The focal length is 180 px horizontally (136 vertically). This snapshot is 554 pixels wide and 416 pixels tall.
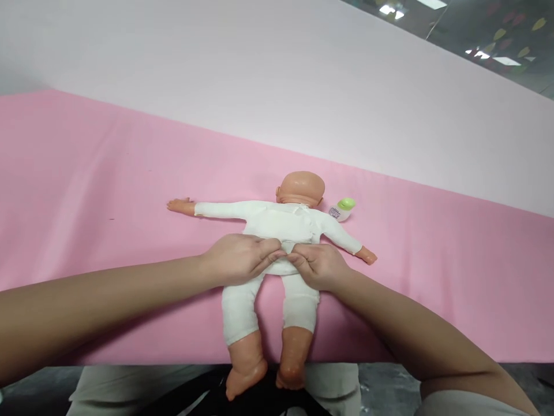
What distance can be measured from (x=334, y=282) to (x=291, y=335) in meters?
0.107

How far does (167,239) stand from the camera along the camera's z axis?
1.181ft

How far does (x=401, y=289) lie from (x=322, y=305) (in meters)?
0.197

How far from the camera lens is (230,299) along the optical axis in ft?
0.911

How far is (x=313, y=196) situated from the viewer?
42.5 cm

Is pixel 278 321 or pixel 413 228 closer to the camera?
pixel 278 321

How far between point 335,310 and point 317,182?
345 mm

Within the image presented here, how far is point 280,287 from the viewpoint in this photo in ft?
1.089

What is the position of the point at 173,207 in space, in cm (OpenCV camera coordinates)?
(-21.6, -0.1, 42.6)

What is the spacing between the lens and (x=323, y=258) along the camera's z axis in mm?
273

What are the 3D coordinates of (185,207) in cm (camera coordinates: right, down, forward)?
(-18.9, 0.0, 41.9)

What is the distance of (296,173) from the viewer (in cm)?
41.1

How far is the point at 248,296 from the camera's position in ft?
0.934

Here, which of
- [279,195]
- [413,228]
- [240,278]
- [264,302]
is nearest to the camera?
[240,278]

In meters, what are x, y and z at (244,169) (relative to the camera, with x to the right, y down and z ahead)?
(-0.099, -0.160, 0.599)

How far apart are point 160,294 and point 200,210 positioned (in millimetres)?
216

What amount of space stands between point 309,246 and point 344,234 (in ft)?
0.441

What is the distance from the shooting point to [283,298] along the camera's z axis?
0.318m

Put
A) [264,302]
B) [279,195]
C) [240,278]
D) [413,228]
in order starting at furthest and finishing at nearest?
[413,228]
[279,195]
[264,302]
[240,278]

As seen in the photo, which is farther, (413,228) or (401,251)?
(413,228)

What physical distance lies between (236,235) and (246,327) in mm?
163

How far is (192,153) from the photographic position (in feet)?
2.037
